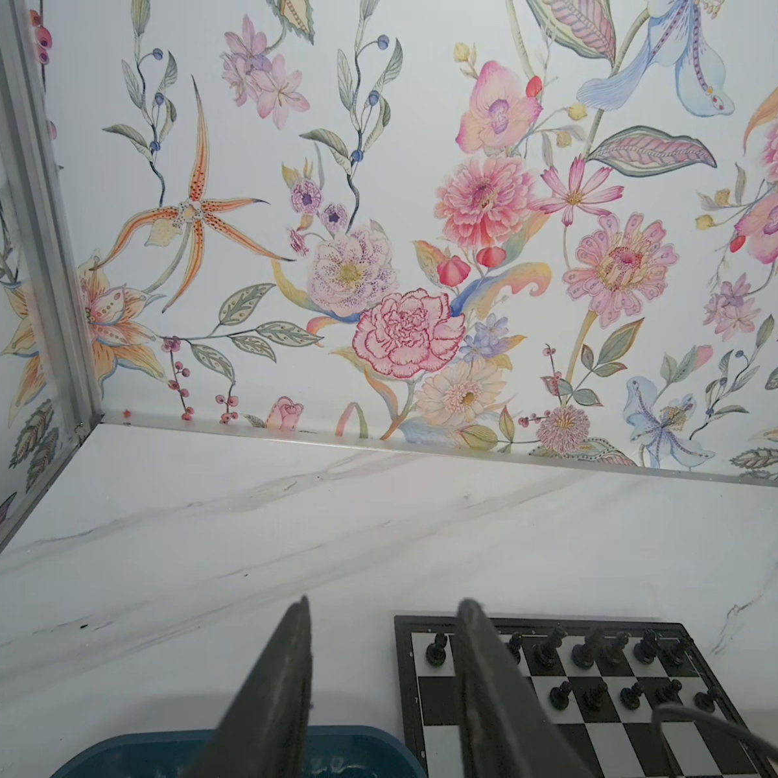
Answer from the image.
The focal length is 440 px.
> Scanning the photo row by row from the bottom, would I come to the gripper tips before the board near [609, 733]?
No.
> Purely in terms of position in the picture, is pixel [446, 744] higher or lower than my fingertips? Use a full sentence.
In the picture, pixel [446, 744] appears lower than the fingertips.
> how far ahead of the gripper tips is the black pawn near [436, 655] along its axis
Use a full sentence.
Looking down the gripper's axis, the fingertips are behind the black pawn near [436, 655] by 18.5 cm.
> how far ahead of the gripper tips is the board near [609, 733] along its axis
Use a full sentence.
Looking down the gripper's axis, the fingertips are behind the board near [609, 733] by 14.2 cm.
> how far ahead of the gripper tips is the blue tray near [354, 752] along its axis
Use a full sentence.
Looking down the gripper's axis, the fingertips are behind the blue tray near [354, 752] by 10.3 cm.
